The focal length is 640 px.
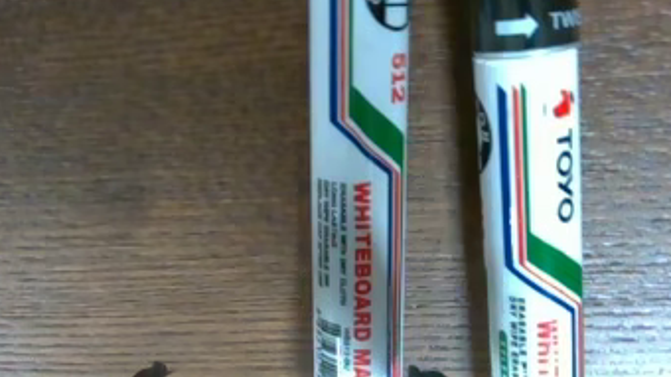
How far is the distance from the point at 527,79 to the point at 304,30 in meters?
0.038

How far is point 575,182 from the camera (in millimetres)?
98

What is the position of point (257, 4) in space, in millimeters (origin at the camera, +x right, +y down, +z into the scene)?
(-13, -31, 107)

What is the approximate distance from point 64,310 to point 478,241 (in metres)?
0.082

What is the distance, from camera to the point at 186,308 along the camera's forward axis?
0.409 feet

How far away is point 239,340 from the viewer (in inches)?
4.95

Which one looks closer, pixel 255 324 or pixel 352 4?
pixel 352 4

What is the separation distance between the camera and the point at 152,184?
0.117 meters

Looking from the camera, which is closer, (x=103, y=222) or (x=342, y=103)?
(x=342, y=103)

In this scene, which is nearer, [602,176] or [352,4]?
[352,4]

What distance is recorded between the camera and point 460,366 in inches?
4.85

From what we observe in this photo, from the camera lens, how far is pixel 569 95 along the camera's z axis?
9.4 cm

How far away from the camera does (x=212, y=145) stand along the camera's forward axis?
114 mm

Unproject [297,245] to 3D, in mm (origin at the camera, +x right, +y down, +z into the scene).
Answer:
(-7, 11, 119)

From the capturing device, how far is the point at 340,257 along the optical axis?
102 mm

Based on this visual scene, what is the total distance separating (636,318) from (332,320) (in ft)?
0.182

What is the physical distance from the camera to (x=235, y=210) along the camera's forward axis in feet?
0.386

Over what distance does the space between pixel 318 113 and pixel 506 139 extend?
0.028m

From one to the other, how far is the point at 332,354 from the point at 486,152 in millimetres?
41

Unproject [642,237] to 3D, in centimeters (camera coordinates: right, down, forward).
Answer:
(5.2, 0.8, 11.4)

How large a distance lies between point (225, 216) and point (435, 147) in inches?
1.57
